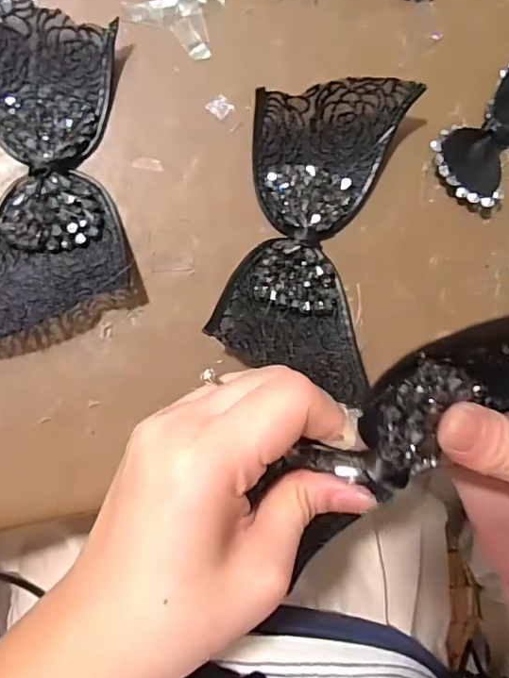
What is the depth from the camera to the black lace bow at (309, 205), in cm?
31.3
